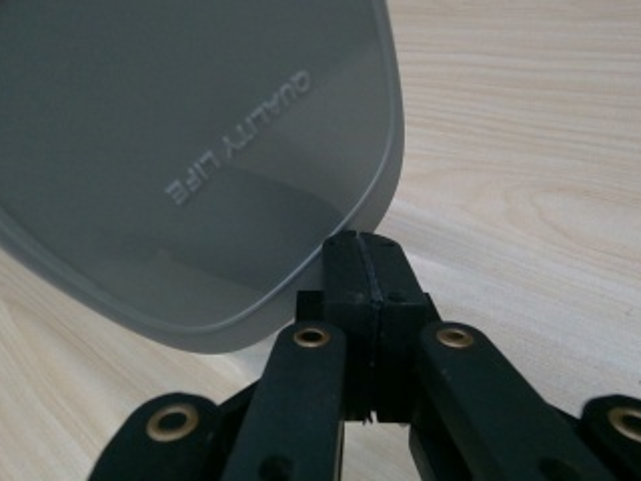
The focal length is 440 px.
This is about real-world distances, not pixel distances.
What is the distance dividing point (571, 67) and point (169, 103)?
0.883 feet

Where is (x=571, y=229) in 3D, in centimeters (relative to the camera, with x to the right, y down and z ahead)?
(11.6, -0.5, 20.0)

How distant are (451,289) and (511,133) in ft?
0.343

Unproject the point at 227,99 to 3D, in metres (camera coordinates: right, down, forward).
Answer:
(-0.017, -0.026, 0.080)

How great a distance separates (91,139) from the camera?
0.074 metres

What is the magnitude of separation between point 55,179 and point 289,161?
0.047 metres

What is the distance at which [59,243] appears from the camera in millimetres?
73

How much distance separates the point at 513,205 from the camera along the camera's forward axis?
0.712 ft

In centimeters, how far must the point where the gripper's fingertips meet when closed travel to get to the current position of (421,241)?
11.7

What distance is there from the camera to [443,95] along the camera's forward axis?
28.0 centimetres

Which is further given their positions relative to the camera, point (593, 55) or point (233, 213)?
point (593, 55)

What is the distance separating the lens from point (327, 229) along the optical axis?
12.1cm

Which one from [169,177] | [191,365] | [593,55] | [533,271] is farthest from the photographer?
[593,55]

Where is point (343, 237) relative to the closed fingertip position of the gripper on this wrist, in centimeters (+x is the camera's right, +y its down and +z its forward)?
(-0.3, -0.7, 0.3)

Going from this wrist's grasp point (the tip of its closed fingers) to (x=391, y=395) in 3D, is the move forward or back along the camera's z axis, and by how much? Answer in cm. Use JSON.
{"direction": "back", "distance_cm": 3.3}

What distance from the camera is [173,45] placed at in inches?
2.75

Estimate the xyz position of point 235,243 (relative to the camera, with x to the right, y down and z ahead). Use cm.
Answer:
(-1.9, 0.1, 9.5)

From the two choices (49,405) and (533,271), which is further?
(49,405)

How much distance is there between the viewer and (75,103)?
74 mm

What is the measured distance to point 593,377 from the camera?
0.537 feet

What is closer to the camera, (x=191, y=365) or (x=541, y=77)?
(x=191, y=365)

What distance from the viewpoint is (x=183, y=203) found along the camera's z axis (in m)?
0.084

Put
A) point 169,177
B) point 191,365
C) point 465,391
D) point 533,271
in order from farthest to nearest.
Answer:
point 191,365 → point 533,271 → point 169,177 → point 465,391

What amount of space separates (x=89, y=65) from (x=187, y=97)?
0.052 ft

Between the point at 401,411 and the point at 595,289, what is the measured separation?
144mm

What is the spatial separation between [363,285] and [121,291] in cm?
4.7

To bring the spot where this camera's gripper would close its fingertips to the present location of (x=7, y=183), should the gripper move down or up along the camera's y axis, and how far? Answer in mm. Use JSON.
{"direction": "up", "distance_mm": 17}
